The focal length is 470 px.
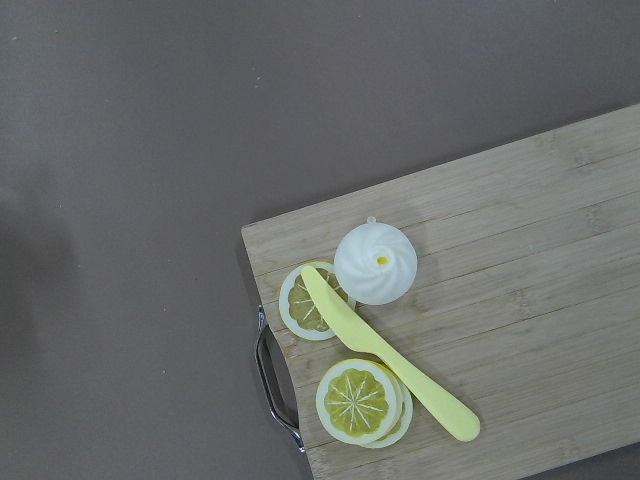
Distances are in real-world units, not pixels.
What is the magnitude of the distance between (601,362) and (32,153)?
0.483 m

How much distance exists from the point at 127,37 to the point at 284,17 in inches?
5.31

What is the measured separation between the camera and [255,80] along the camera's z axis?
0.387 metres

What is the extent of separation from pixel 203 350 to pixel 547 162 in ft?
1.005

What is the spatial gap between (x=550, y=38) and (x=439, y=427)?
12.67 inches

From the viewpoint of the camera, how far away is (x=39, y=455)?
1.217ft

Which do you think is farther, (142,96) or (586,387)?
(142,96)

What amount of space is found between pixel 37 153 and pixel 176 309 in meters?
0.179

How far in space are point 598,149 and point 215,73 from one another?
311 mm

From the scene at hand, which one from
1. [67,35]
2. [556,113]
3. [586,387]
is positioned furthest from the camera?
[67,35]

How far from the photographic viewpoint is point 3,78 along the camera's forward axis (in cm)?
39.8

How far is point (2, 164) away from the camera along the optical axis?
1.285 ft

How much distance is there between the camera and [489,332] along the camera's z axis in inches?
13.76

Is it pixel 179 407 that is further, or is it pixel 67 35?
pixel 67 35

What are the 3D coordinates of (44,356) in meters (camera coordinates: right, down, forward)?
(-0.224, 0.093, 0.377)

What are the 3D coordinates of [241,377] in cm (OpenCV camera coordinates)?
(-6.2, 10.7, 36.8)

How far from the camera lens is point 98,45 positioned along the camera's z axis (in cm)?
39.6

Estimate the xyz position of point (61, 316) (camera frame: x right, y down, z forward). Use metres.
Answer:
(-0.211, 0.060, 0.379)

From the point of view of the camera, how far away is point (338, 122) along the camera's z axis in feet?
1.251

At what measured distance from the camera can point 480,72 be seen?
37.9 centimetres

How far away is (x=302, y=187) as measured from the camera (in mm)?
378

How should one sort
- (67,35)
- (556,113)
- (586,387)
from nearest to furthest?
(586,387) → (556,113) → (67,35)

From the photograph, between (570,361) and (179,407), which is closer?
(570,361)
